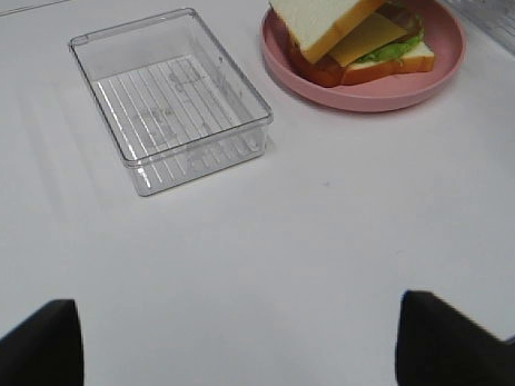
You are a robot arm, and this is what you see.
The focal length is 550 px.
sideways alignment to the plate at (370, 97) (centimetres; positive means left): -13.2
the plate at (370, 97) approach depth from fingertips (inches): 16.0
